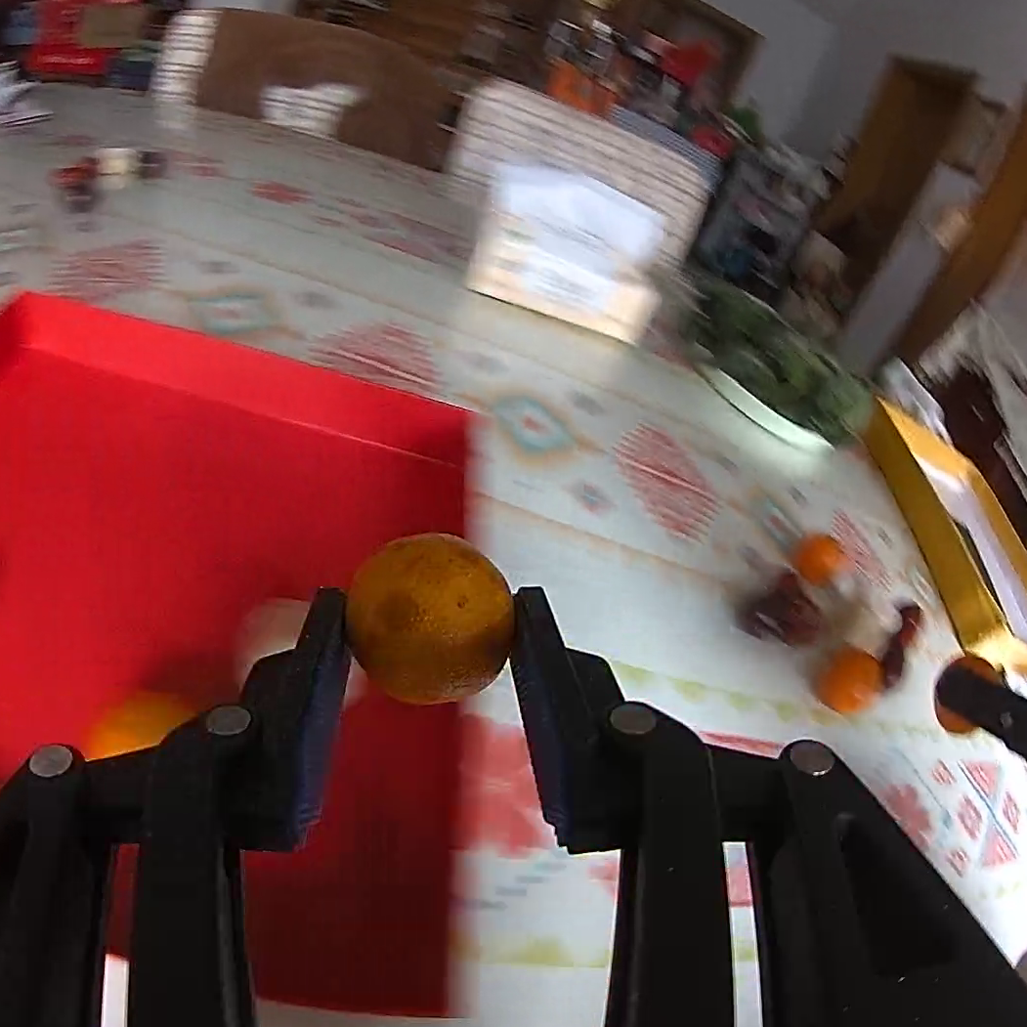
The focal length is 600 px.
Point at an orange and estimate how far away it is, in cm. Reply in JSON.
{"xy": [430, 611], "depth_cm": 10.1}
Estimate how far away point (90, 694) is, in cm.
15.4
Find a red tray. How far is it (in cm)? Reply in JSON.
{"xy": [120, 479], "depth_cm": 21.8}
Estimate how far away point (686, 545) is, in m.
0.302
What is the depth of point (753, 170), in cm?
319.7
